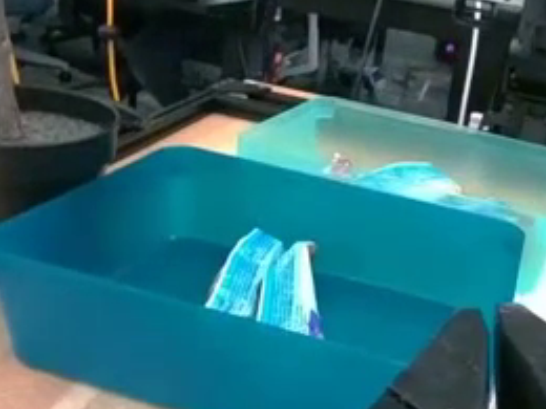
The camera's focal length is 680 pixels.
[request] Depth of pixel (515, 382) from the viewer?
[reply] 8.1 cm.
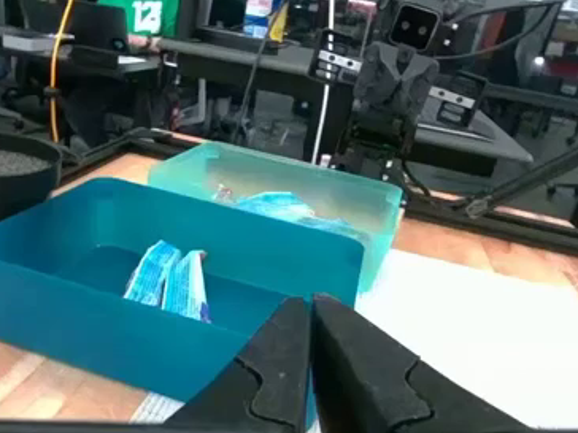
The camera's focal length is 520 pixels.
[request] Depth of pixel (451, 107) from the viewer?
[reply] 58.2 cm.
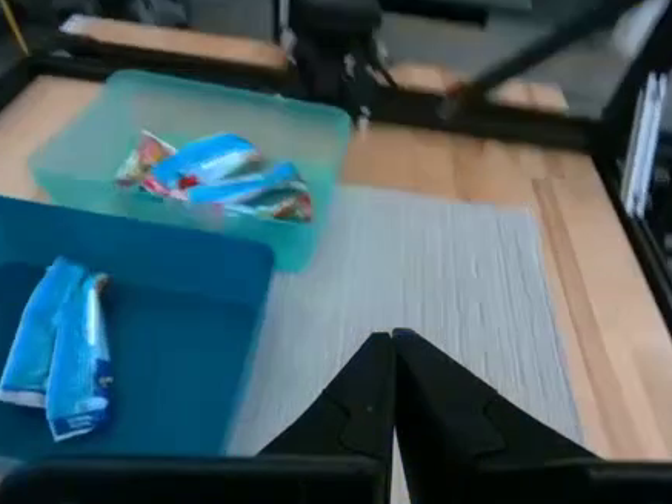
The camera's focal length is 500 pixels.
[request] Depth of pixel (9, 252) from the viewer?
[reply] 41.8 cm.
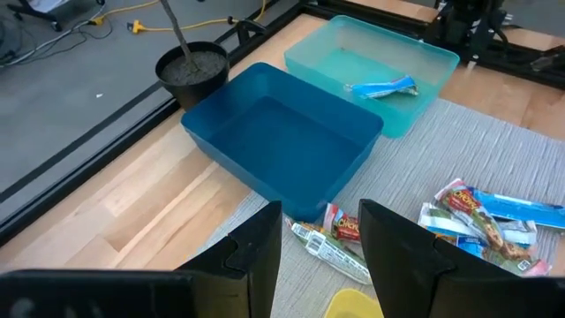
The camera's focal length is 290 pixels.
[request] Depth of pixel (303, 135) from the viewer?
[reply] 48.8 cm.
